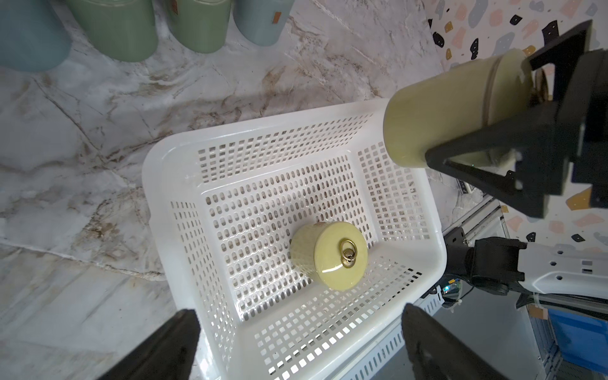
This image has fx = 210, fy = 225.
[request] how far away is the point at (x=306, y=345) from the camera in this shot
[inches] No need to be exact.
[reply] 10 inches.
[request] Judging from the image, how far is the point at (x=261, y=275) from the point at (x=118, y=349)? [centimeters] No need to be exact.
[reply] 17 centimeters.
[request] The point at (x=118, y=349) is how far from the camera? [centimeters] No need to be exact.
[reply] 24 centimeters.
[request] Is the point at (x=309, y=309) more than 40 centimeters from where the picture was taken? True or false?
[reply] False.
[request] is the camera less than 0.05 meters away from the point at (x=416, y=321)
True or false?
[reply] False.
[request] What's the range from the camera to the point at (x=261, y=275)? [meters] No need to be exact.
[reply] 0.31 meters.
